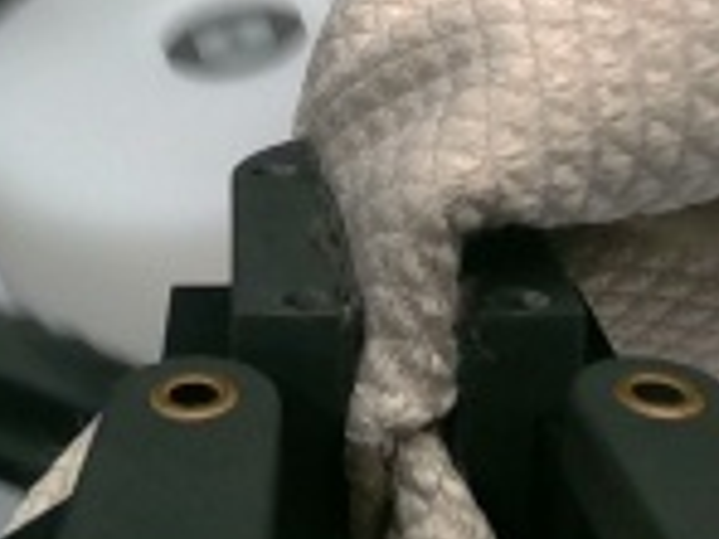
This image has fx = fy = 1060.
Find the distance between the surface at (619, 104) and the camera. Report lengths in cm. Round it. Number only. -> 8
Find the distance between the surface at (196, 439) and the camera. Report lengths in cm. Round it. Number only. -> 7
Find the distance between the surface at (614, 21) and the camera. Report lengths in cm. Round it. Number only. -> 8
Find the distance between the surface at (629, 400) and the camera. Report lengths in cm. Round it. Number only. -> 8
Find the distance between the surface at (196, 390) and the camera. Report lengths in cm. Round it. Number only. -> 8
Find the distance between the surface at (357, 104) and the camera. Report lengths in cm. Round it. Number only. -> 9
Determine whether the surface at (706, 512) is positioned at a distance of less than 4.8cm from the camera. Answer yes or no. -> no
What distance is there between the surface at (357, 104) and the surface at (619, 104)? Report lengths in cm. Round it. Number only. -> 2
